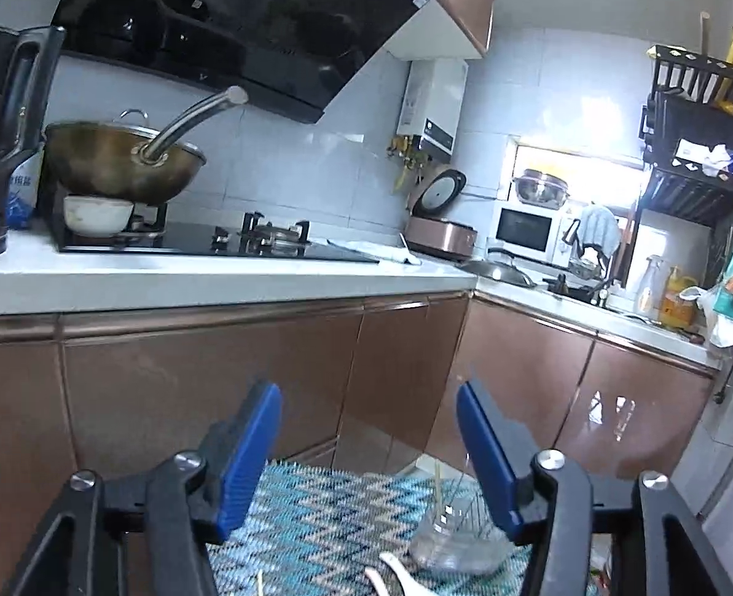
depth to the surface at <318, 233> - 141.1 centimeters
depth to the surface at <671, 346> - 85.4 centimeters
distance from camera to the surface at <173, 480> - 6.8 centimeters
